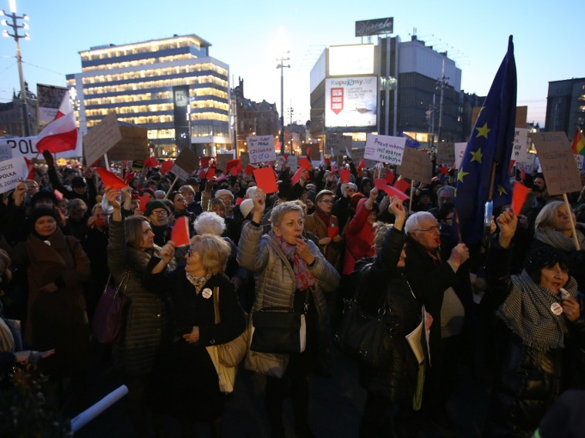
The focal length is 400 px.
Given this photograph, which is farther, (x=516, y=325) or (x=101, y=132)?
(x=101, y=132)

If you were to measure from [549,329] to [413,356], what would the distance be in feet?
2.75

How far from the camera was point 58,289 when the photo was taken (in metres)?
3.59

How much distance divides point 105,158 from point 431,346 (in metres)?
4.17

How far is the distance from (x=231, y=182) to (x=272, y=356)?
8155 millimetres

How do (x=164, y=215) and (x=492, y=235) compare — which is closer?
(x=492, y=235)

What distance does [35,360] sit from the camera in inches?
90.5

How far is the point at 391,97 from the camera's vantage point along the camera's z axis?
236ft

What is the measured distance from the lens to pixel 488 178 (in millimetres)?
3693

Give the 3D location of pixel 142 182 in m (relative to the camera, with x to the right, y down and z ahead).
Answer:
(-3.97, -0.98, 10.65)

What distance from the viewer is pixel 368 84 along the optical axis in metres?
61.8

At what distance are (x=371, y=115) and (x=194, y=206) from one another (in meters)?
57.1

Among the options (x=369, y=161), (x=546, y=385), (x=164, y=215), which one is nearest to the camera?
(x=546, y=385)

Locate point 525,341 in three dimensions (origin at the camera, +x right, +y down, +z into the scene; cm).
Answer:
(147, 77, 253)

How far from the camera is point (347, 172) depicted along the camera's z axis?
831 cm

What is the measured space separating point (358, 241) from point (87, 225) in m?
3.29

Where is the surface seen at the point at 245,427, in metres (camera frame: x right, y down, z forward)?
(-0.40, 1.79, 3.44)

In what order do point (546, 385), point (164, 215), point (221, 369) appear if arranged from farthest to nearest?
point (164, 215) → point (221, 369) → point (546, 385)

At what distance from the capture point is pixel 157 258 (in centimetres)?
299

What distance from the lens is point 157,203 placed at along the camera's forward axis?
14.4 feet

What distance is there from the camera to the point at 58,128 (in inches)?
307

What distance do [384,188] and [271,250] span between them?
102 cm

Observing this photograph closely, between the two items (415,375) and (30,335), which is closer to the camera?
(415,375)
